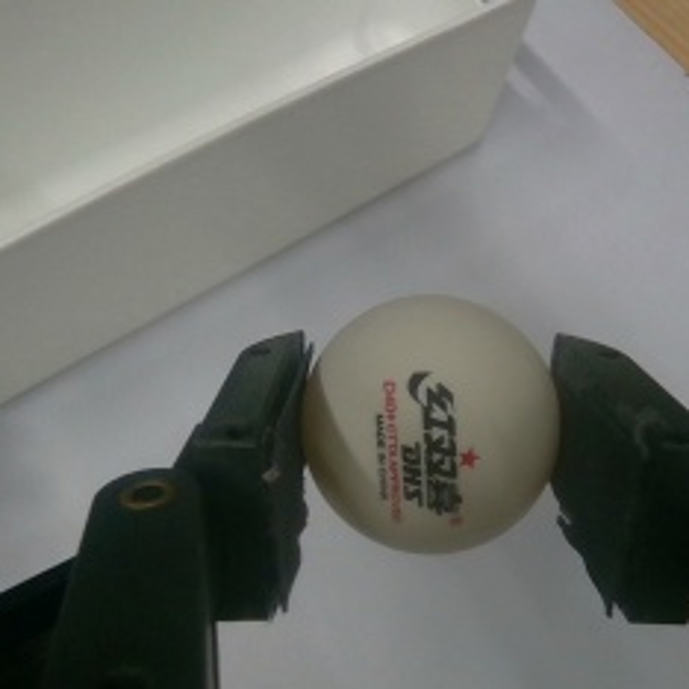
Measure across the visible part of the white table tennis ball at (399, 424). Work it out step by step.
Physical span ≈ 3.7 cm
Opposite edges: (304, 424), (557, 424)
Span in pixels = 557 - 304 = 253 px
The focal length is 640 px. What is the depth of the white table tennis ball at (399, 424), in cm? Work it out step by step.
Distance = focal length · physical span / span in pixels = 640 · 3.7 / 253 = 9.4 cm
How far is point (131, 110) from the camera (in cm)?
28.5
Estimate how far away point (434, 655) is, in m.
0.230
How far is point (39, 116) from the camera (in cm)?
26.2
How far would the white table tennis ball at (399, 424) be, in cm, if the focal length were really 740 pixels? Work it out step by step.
Distance = focal length · physical span / span in pixels = 740 · 3.7 / 253 = 10.8 cm
